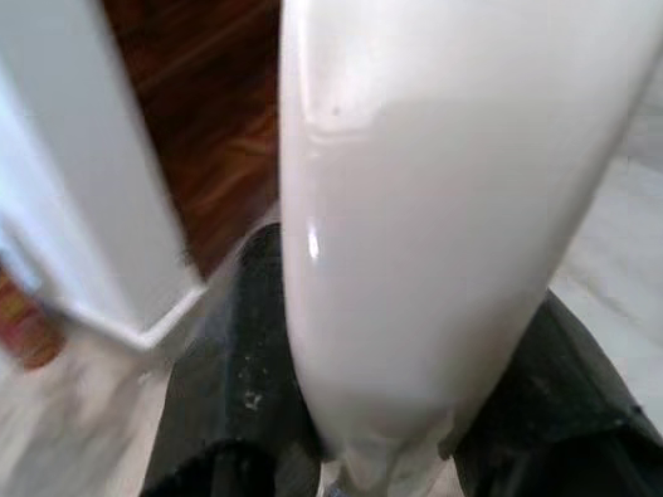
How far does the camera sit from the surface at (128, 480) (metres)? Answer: 0.781 metres
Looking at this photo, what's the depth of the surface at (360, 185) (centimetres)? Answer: 6.3 centimetres
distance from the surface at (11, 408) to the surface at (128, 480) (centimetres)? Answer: 28.5 centimetres
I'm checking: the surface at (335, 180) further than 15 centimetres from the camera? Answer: no
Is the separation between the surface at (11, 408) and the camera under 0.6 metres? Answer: no
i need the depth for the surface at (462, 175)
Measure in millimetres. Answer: 60 millimetres
